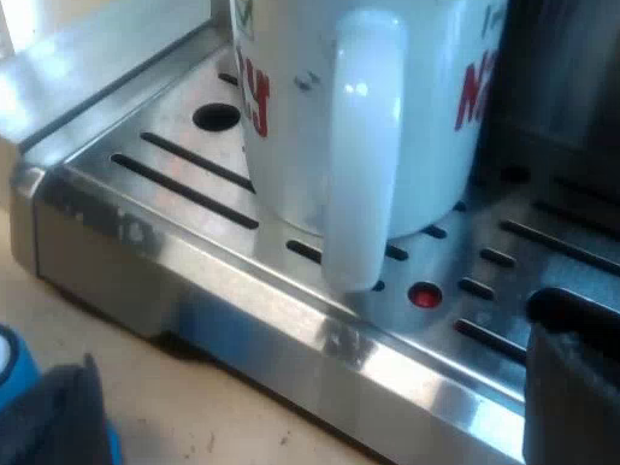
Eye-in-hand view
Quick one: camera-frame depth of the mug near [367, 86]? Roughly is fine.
The mug near [367, 86] has a depth from the camera of 16 cm.

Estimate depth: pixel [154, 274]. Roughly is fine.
The depth of pixel [154, 274] is 24 cm.

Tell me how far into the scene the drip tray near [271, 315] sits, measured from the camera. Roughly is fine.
Along the camera's viewing axis, the drip tray near [271, 315] is 22 cm out.

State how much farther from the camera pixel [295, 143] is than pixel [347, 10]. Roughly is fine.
The front-to-back separation from pixel [347, 10] back to pixel [295, 143] is 3 cm.

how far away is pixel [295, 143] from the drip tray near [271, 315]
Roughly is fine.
The distance separating the drip tray near [271, 315] and pixel [295, 143] is roughly 5 cm.

